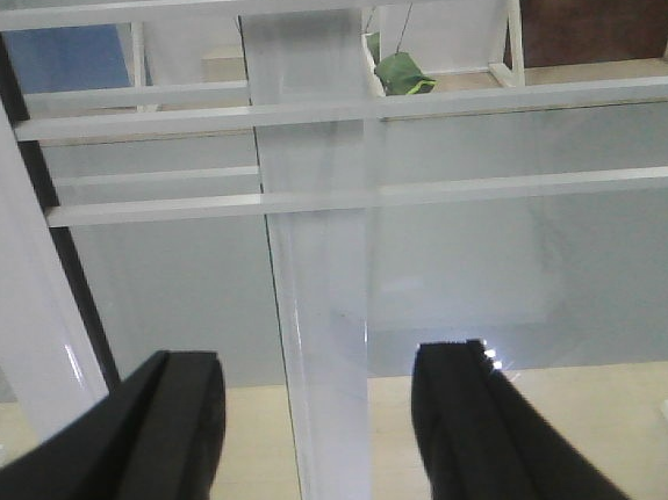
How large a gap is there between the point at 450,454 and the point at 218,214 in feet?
1.197

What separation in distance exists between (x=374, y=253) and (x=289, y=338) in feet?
0.431

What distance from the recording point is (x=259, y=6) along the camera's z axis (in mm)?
356

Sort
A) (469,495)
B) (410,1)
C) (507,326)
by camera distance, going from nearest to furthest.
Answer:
(469,495) < (410,1) < (507,326)

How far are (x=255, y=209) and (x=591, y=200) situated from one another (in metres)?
0.259

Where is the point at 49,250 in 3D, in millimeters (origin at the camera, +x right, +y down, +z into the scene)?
(-218, 0, 439)

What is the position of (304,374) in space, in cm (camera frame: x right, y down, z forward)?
(-2.7, 11.5, 53.8)

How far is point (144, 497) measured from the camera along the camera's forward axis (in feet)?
0.259

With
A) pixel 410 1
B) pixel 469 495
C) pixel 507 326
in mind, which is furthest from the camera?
pixel 507 326

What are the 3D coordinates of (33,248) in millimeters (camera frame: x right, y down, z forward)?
(-227, -1, 434)

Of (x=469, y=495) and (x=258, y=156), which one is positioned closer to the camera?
(x=469, y=495)

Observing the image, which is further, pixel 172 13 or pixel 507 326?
pixel 507 326

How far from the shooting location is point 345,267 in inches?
18.85

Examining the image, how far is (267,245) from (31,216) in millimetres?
173

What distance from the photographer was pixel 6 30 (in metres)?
0.341

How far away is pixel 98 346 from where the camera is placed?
19.80 inches

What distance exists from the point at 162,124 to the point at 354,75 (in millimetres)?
142

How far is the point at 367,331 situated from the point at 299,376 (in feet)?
0.345

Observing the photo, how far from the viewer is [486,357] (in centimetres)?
11.4

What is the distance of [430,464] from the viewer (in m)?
0.106

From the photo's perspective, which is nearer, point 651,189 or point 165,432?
point 165,432

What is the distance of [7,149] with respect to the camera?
1.256 ft

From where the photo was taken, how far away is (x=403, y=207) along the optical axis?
0.422m
